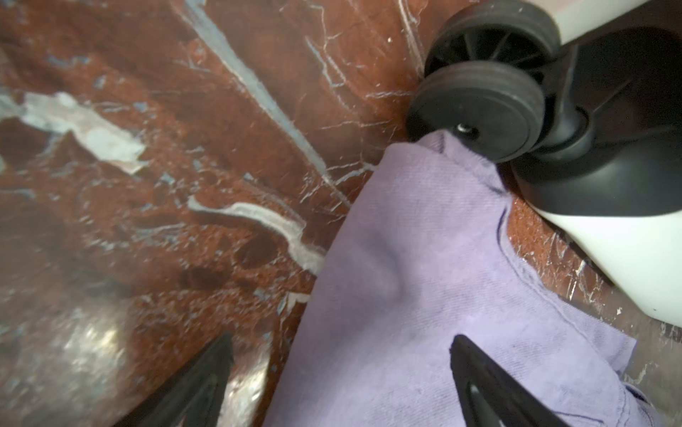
What's the distance from my viewpoint to the spot at <134, 391>?
roughly 0.085 metres
What distance is the spot at <92, 366> from the camera at?
roughly 0.080 metres
Guess how far the spot at <209, 164> is from the lens.
roughly 0.094 metres
What's the range from the camera to the spot at <254, 352>?
roughly 0.103 metres
What is the distance between the camera and the spot at <408, 193>?
roughly 0.098 metres
